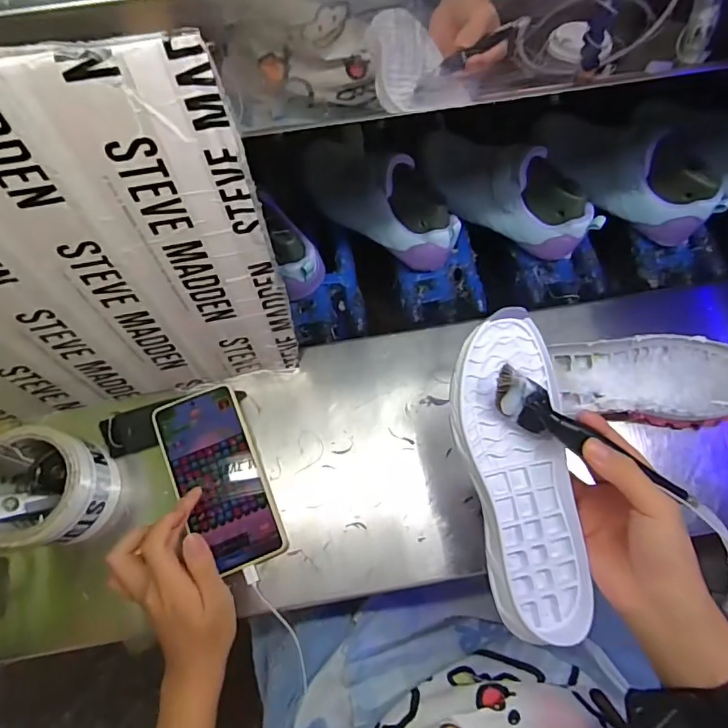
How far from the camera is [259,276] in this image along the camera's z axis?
0.39 metres

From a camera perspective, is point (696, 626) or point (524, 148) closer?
point (696, 626)

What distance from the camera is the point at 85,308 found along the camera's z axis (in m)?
0.38

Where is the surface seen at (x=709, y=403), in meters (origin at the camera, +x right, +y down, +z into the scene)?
(0.331, 0.038, 0.490)

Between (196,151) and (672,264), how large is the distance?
547 millimetres

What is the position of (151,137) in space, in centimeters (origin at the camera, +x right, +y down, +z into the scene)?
(-11.1, -11.8, 26.6)

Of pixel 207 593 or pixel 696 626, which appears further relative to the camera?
pixel 207 593

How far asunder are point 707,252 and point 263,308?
524 mm

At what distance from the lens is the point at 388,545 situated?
0.47 metres

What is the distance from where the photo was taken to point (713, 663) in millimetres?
310

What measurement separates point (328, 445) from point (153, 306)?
20.7 centimetres

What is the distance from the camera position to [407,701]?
1.455 feet

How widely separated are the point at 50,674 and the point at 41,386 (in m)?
0.95

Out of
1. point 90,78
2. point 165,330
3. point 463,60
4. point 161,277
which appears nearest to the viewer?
point 90,78

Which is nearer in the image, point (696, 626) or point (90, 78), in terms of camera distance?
point (90, 78)

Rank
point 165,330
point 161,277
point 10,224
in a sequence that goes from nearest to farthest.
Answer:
point 10,224 → point 161,277 → point 165,330

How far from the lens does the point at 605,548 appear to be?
353 mm

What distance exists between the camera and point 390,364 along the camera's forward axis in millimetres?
520

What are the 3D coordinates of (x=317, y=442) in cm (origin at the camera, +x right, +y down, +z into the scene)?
(-4.5, 7.6, 49.9)

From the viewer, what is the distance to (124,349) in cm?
43.8

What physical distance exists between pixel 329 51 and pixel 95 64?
512 mm

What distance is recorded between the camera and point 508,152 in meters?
0.54

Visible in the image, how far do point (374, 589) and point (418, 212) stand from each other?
0.38 meters
